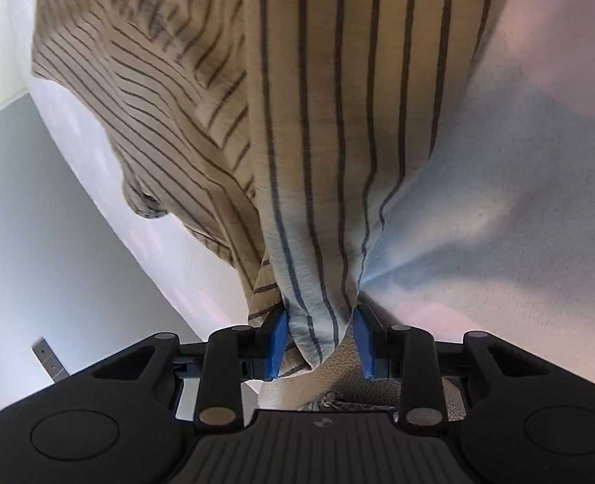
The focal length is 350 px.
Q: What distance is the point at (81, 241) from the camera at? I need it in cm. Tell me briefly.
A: The point at (81, 241) is at a depth of 145.5 centimetres.
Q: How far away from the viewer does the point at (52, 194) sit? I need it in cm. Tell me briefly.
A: Seen from the camera, the point at (52, 194) lies at a depth of 147.0 centimetres.
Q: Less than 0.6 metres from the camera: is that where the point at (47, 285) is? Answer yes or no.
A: No.
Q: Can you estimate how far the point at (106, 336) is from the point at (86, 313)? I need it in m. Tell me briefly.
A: Between the point at (86, 313) and the point at (106, 336), the distance is 0.142 metres.
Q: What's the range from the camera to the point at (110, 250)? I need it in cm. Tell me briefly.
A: Seen from the camera, the point at (110, 250) lies at a depth of 147.8 centimetres.
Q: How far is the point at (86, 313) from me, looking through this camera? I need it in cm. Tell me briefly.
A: Looking through the camera, the point at (86, 313) is about 137.3 centimetres away.
